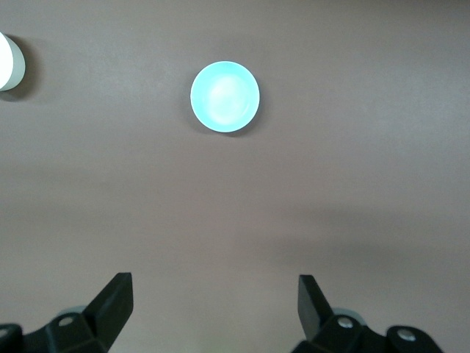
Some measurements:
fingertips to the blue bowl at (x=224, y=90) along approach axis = 38 cm
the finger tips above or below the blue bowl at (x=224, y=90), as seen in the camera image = below
